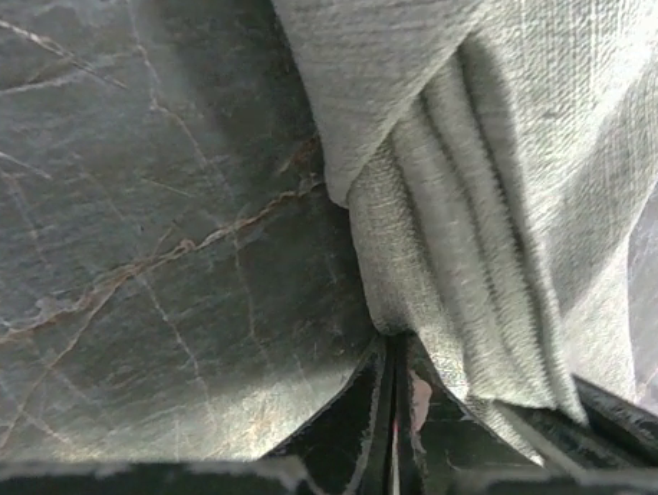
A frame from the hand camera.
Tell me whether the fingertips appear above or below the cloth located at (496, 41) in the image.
Below.
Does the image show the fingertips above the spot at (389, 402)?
Yes.
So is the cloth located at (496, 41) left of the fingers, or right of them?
Right.
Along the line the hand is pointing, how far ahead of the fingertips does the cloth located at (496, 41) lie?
0.6 cm.
